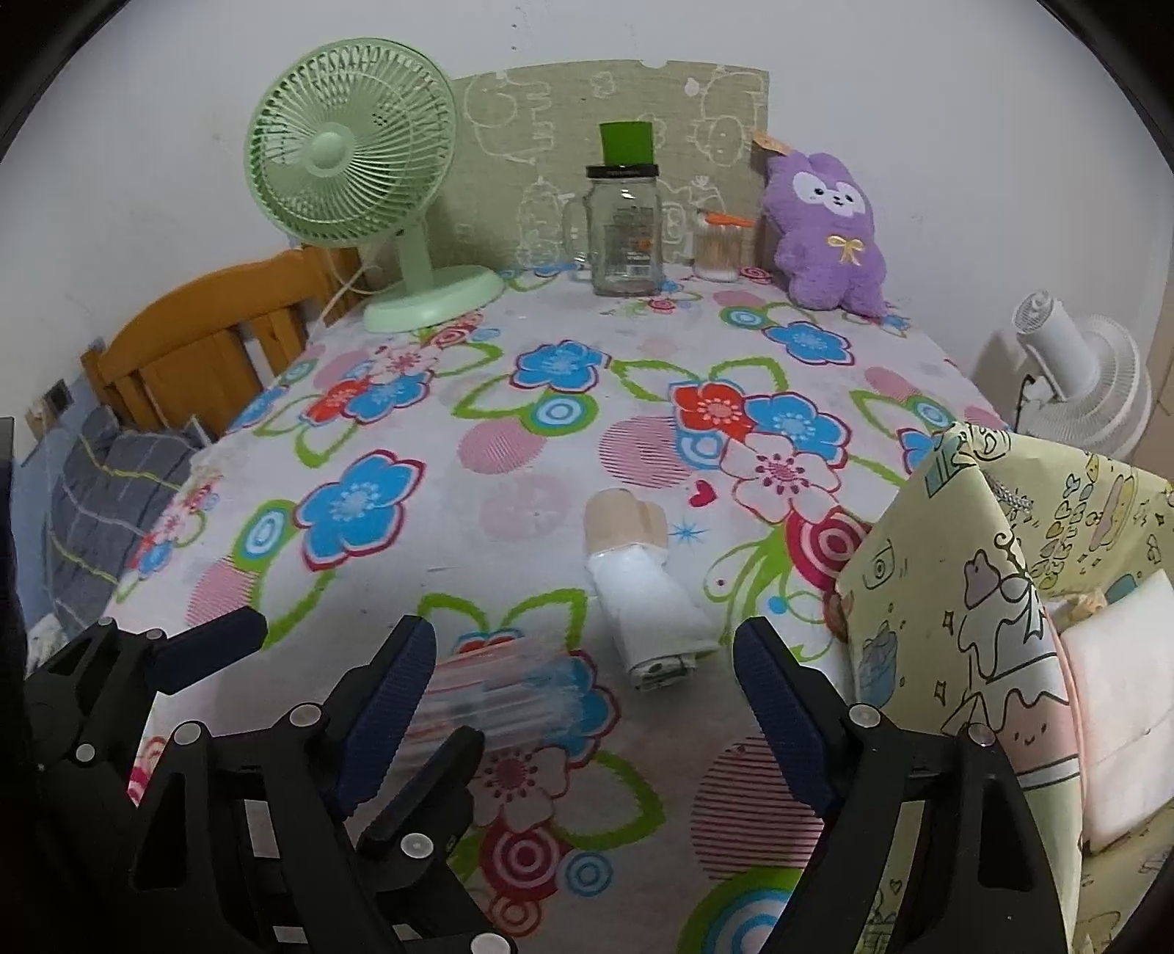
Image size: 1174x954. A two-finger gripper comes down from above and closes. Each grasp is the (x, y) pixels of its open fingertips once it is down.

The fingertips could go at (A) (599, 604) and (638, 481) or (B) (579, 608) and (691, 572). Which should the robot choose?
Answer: B

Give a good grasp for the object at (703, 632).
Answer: [[555, 605], [714, 578]]

